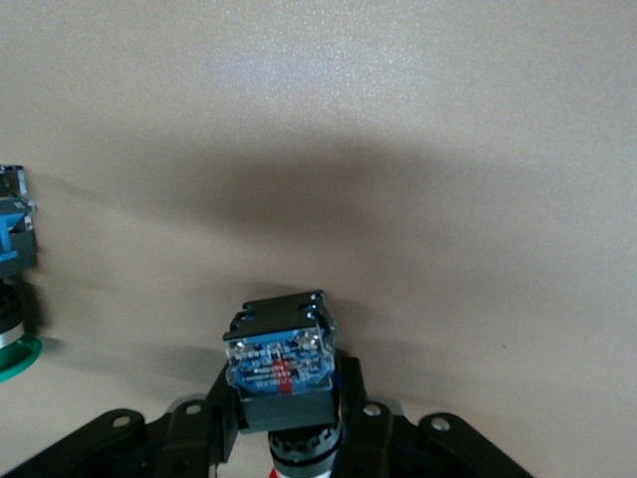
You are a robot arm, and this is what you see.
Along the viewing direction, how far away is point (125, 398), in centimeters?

roughly 16.8 centimeters

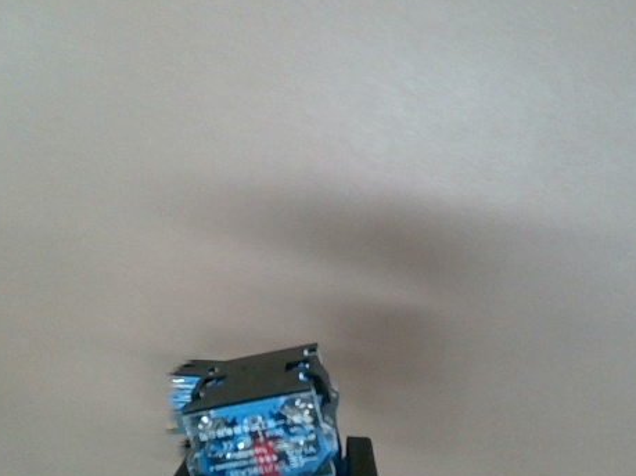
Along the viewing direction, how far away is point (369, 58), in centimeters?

roughly 29.6 centimeters

